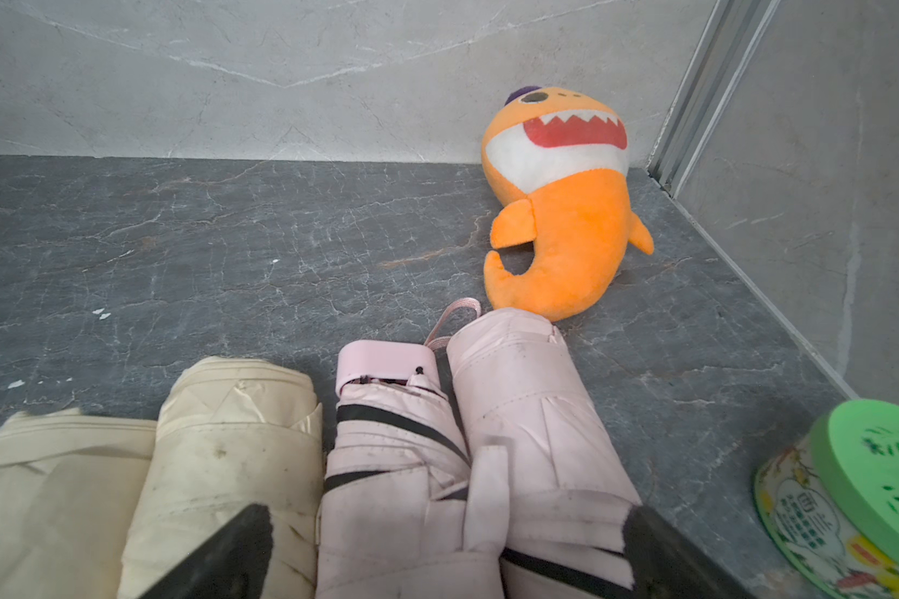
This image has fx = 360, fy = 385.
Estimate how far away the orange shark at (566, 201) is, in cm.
27.0
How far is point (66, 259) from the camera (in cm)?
27.0
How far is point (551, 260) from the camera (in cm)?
23.9
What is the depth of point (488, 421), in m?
0.165
